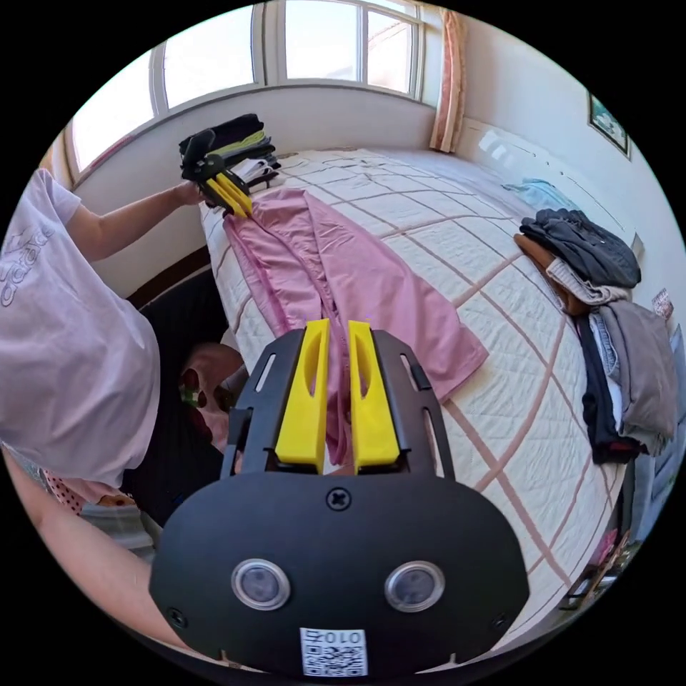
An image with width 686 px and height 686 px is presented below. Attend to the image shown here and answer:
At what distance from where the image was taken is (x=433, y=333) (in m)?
0.23

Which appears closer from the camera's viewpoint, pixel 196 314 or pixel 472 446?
pixel 472 446

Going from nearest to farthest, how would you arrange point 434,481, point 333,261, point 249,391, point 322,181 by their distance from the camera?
1. point 434,481
2. point 249,391
3. point 333,261
4. point 322,181

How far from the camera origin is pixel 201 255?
4.029 ft

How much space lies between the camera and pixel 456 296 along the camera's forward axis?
0.29 m

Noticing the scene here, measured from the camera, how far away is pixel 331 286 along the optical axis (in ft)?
0.86

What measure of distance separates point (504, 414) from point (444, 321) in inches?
5.62

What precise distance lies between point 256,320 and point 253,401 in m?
0.24

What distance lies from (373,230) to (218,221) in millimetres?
455

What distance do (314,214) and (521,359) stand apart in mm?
466

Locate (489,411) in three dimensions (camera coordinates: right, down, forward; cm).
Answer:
(17.8, 7.5, 20.0)

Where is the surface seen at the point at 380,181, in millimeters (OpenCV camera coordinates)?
(130, -596, 559)

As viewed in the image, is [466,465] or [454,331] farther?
[454,331]

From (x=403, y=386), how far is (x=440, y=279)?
0.972 ft

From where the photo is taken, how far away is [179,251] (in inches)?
43.30

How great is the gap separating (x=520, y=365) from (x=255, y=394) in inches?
13.29

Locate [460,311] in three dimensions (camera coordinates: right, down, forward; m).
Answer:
(0.178, -0.059, 0.272)

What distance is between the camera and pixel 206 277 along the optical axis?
20.52 inches

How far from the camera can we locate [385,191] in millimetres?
503

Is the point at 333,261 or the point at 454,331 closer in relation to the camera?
the point at 454,331

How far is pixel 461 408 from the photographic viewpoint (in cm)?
20.4

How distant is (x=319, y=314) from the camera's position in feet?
0.79

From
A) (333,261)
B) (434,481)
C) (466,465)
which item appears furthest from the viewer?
(333,261)
